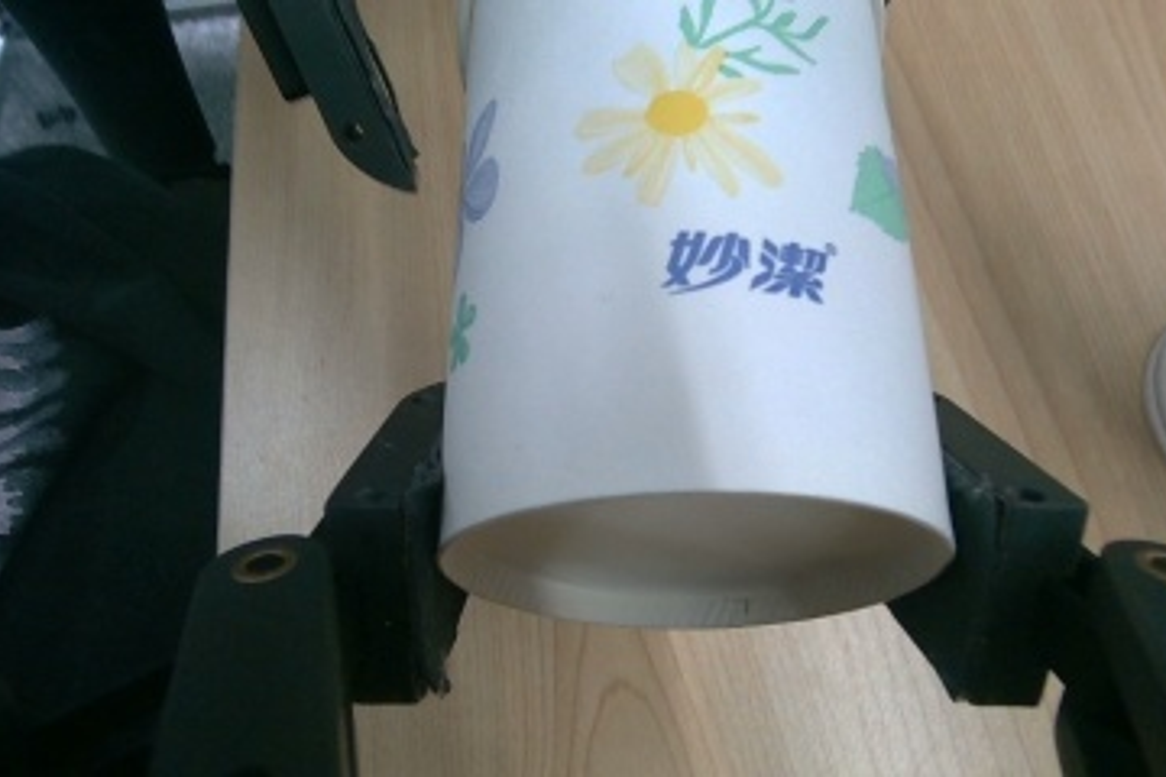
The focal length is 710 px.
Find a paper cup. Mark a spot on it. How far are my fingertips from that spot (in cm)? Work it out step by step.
Where the fingertips would meet: pixel (660, 428), depth ≈ 11.2 cm
Paper cup: pixel (694, 464), depth ≈ 5.9 cm
Ahead = object depth - fingertip depth = 5.9 - 11.2 = -5.3 cm
Right of the fingertips ≈ -0.1 cm
Down from the fingertips ≈ 0.0 cm
Straight-line distance = √(ahead² + right² + down²) = √((-5.3)² + (-0.1)² + 0.0²) = 5.3 cm
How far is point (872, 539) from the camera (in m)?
0.07
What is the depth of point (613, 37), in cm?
7.2
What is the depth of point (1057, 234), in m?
0.22
